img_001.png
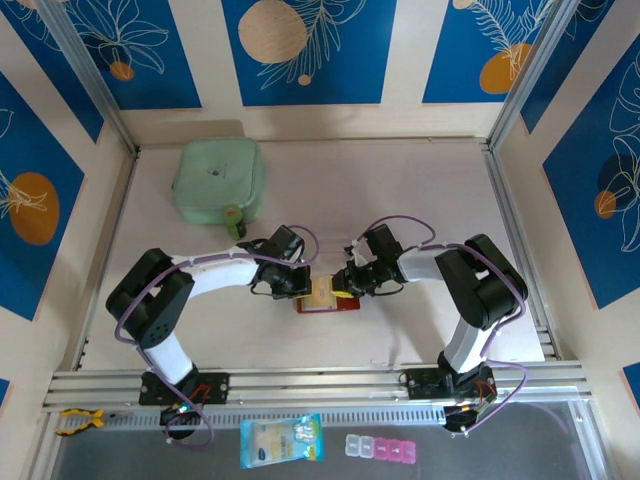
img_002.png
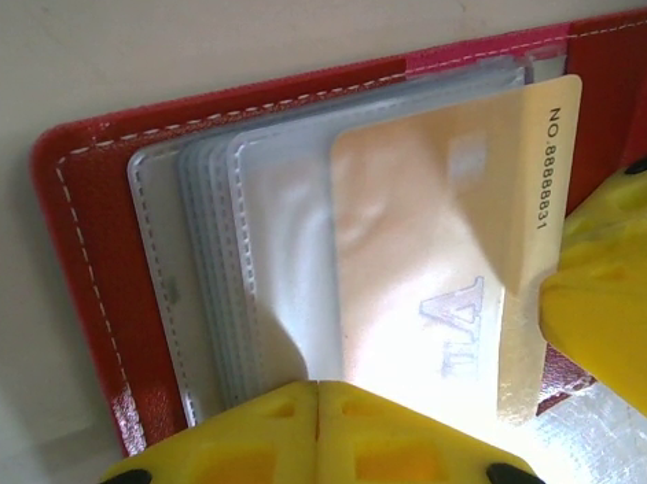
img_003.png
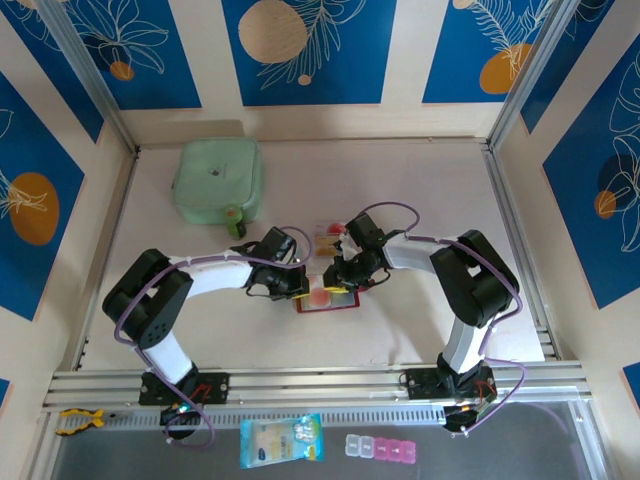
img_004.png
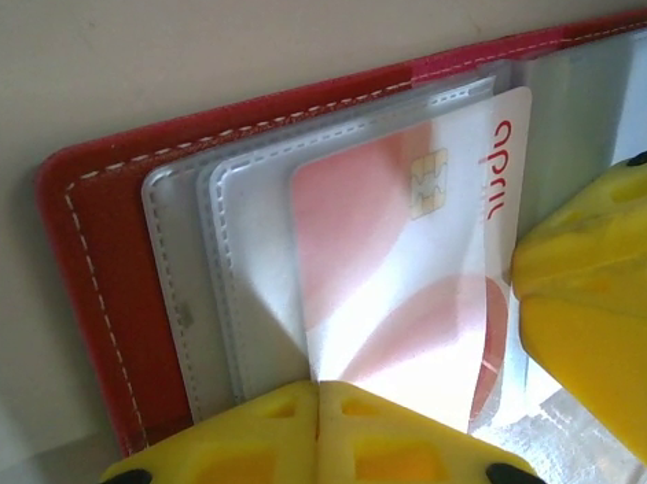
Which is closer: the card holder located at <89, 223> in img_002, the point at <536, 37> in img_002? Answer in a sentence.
Between the card holder located at <89, 223> in img_002 and the point at <536, 37> in img_002, the one that comes first in depth is the card holder located at <89, 223> in img_002.
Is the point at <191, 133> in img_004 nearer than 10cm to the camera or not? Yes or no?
yes
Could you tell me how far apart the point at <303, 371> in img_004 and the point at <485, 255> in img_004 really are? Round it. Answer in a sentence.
The segment joining the point at <303, 371> in img_004 and the point at <485, 255> in img_004 has a length of 4cm.
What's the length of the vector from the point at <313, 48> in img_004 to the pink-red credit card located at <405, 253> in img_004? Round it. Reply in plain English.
Straight-line distance, the point at <313, 48> in img_004 to the pink-red credit card located at <405, 253> in img_004: 4cm.
